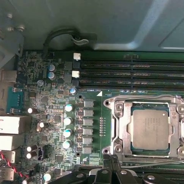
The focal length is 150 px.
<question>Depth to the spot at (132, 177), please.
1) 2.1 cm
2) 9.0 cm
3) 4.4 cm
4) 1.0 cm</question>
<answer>2) 9.0 cm</answer>
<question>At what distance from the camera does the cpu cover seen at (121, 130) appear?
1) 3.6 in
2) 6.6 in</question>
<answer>2) 6.6 in</answer>
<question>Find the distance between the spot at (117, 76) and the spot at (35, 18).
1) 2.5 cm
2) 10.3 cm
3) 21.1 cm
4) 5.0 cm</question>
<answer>2) 10.3 cm</answer>
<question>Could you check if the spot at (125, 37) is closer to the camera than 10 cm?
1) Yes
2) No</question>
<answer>2) No</answer>
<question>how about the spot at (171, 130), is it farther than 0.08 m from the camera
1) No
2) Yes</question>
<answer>2) Yes</answer>
